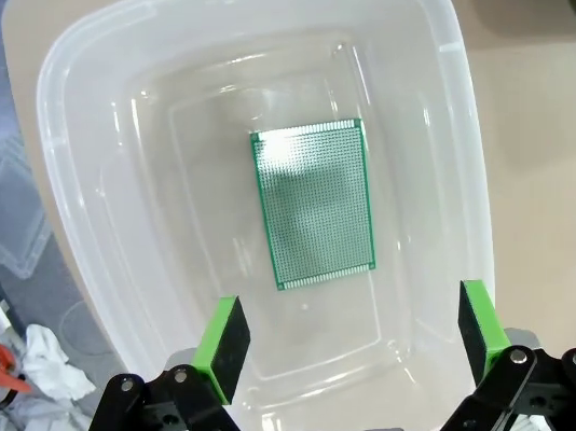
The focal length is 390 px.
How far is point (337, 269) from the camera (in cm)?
30.7
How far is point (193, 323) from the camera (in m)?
0.283
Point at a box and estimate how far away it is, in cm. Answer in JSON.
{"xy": [458, 64], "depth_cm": 19.4}
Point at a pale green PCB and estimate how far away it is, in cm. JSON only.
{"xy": [313, 203], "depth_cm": 29.1}
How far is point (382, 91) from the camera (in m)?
0.291
